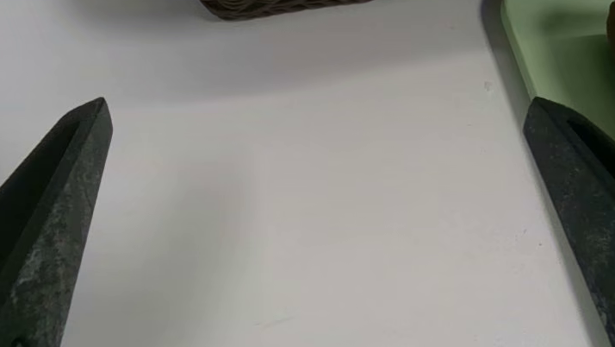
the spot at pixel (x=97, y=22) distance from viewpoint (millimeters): 310
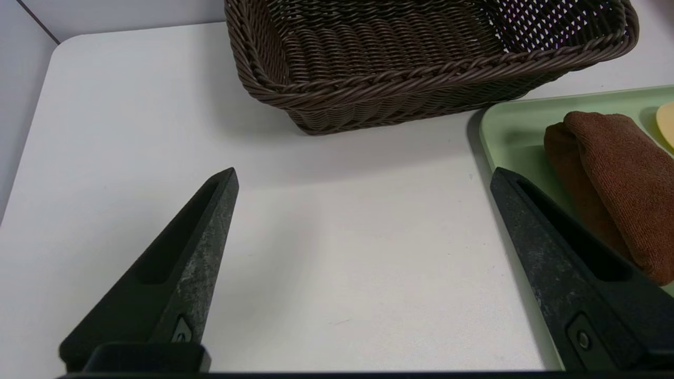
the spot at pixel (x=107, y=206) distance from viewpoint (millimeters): 297
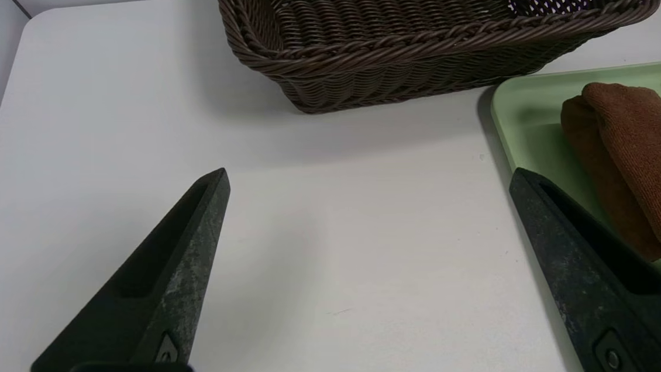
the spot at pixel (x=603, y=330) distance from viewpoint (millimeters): 76
